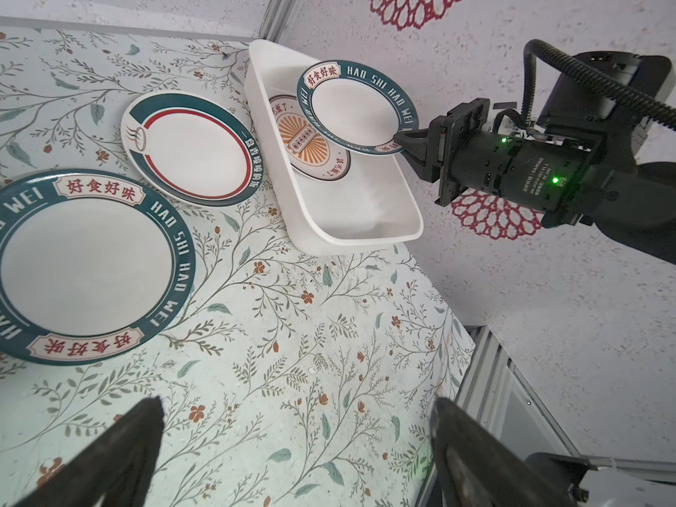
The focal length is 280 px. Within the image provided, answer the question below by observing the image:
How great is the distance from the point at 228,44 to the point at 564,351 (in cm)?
80.0

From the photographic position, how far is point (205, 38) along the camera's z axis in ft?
1.57

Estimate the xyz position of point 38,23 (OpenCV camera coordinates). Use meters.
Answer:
(-0.368, -0.267, 0.298)

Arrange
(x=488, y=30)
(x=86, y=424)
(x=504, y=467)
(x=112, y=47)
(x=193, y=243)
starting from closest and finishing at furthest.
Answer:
(x=504, y=467), (x=86, y=424), (x=193, y=243), (x=112, y=47), (x=488, y=30)

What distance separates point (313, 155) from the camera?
486 mm

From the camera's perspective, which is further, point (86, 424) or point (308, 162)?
point (308, 162)

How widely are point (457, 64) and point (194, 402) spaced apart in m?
0.57

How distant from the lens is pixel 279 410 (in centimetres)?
30.2

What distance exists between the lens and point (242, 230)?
361 millimetres

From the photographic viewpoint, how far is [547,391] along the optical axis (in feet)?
1.99

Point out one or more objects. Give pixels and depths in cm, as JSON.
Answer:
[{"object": "smooth white plastic bin", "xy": [352, 224], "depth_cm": 48.6}]

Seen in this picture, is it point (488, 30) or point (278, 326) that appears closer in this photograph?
point (278, 326)

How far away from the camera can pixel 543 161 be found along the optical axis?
282 mm

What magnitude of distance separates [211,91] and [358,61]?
0.951 feet

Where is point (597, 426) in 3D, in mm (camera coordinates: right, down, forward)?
(461, 292, 583)

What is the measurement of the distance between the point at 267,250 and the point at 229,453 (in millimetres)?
215

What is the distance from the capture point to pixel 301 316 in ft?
1.20

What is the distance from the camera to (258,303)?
336 millimetres
